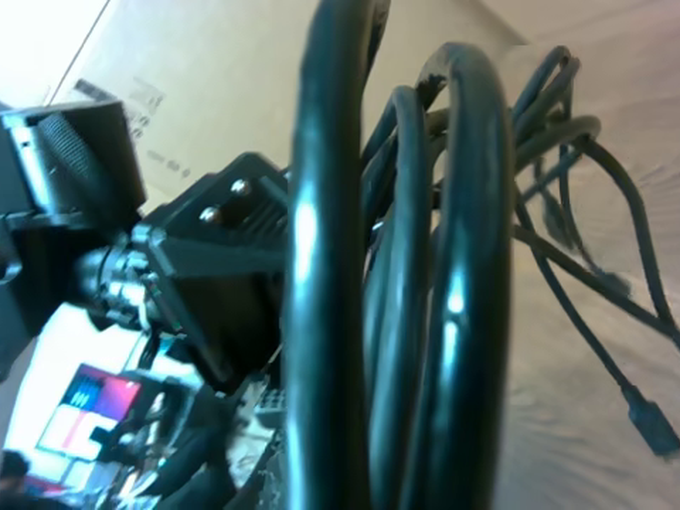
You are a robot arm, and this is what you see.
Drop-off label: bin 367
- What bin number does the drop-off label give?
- bin 367
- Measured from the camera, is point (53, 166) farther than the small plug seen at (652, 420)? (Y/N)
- N
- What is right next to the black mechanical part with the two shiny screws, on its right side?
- thick black cables
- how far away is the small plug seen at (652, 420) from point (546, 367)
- 124 millimetres
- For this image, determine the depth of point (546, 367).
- 489 millimetres, roughly.
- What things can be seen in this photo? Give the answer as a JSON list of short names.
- ["thick black cables", "thin dark cables", "cable connector", "black mechanical parts", "lit screen", "beige surface with printed markings"]
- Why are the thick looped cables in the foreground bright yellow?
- The thick looped cables in the foreground aren't yellow; they are black.
